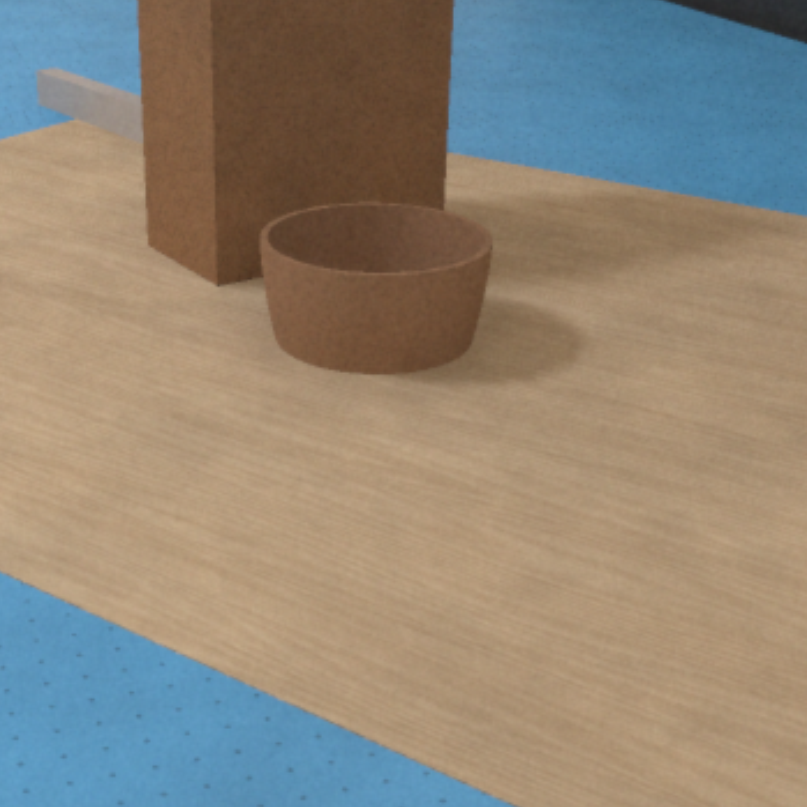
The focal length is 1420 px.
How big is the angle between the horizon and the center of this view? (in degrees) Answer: Around 25°.
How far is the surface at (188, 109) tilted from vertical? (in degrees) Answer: Around 0°.
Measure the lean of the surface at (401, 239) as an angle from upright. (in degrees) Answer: Around 6°.
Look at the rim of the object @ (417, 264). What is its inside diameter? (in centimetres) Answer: Around 8 cm.
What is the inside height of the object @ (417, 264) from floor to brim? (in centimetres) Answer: Around 3 cm.
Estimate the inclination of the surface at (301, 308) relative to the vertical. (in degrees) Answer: Around 7°.
